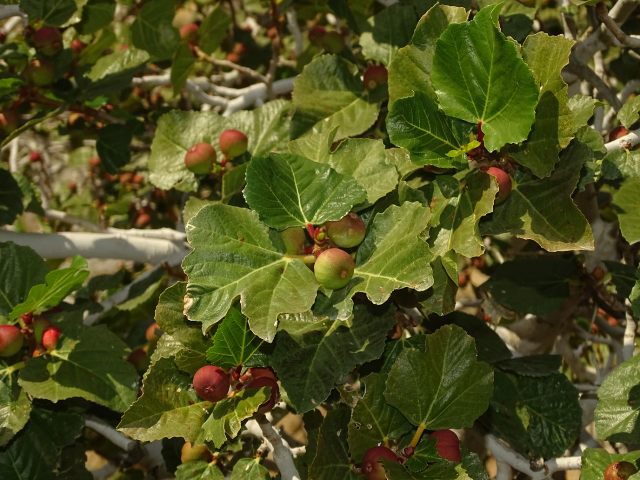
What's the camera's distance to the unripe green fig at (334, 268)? Around 50.9 centimeters
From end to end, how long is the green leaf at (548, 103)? Around 8.6 centimeters
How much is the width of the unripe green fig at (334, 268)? Around 2.4 centimeters
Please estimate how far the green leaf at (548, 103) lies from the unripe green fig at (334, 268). Around 16.6 centimeters
